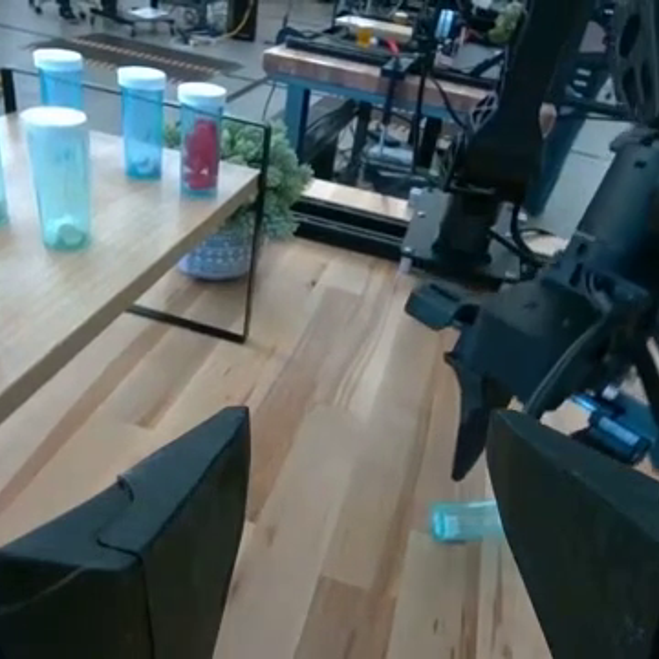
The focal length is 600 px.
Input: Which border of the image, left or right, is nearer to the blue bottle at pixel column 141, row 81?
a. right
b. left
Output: b.
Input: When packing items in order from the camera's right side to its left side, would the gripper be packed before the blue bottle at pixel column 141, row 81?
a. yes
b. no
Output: a.
